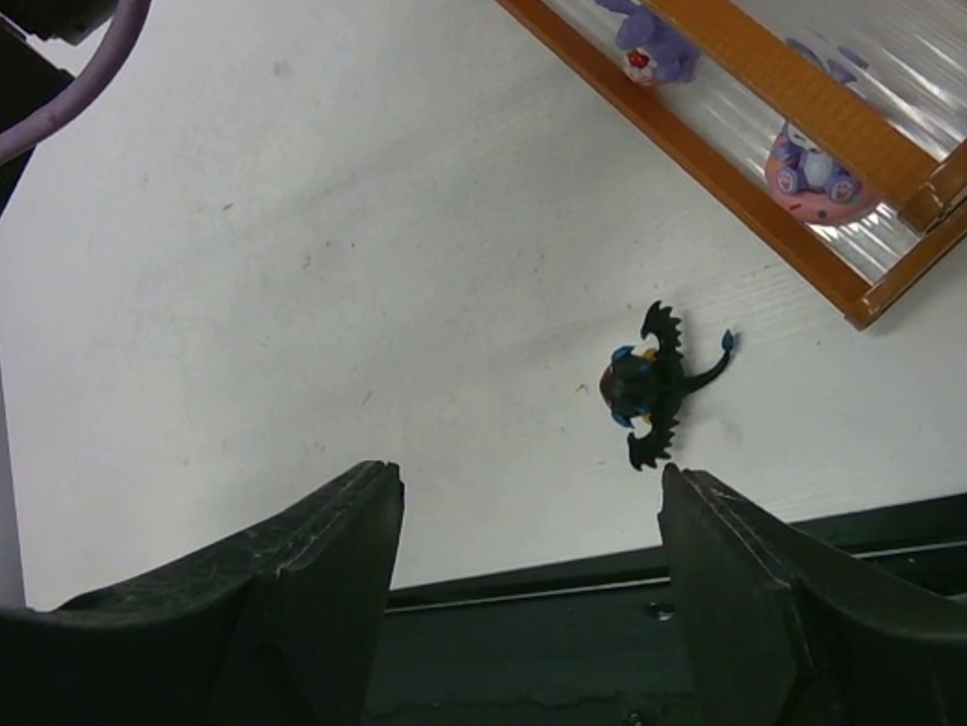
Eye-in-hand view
Query: If the black winged toy were pushed a little toward the left edge of the frame, would it get farther from the centre? Return JSON.
Result: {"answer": "no"}
Query: Would the black winged toy appear on the right or left if this photo were shown mirrored? Return JSON.
Result: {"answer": "left"}
